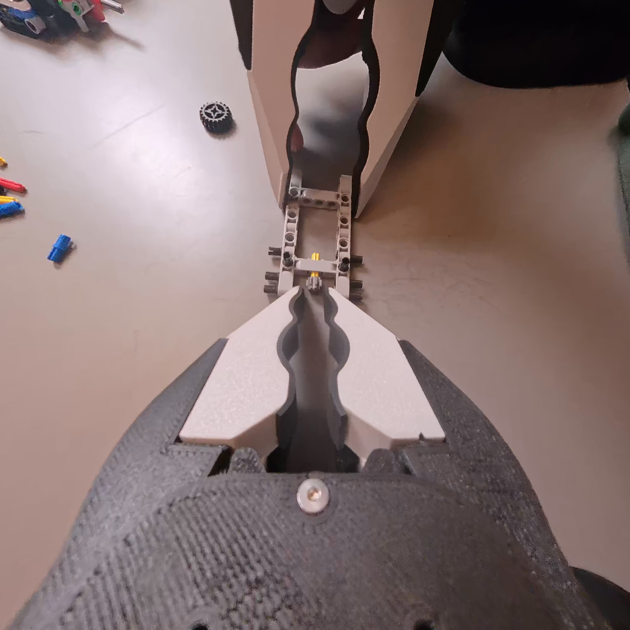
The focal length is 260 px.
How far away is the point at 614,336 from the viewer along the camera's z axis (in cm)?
16.6

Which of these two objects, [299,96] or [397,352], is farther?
[299,96]

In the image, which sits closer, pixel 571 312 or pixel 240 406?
pixel 240 406

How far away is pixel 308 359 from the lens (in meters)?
0.15

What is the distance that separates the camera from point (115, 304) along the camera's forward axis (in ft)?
0.48

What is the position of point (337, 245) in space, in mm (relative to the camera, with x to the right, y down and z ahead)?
(14, -42, 160)

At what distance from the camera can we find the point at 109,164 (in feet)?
0.55

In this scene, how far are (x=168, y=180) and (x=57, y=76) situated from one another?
0.381ft

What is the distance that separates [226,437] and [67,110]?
9.69 inches

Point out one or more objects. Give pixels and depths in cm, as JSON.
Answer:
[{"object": "blue pin", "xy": [60, 248], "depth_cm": 14.6}, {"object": "small grey gear", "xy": [313, 283], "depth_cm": 15.1}, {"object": "dark sleeve", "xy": [545, 34], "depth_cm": 20.7}, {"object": "partly built model", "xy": [51, 16], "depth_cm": 18.3}, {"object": "yellow axle", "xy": [316, 256], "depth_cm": 15.7}, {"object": "black wheel", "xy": [217, 116], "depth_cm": 17.7}]

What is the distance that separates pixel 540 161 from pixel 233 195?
0.23 meters

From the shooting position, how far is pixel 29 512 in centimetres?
11.7

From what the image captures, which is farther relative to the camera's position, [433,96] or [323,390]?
[433,96]

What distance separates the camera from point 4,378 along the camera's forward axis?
0.427 ft

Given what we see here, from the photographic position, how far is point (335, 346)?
105 millimetres

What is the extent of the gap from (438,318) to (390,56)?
13.1 cm

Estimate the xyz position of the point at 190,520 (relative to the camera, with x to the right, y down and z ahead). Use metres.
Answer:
(-0.022, 0.036, 0.047)

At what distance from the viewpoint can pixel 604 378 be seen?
0.518 ft
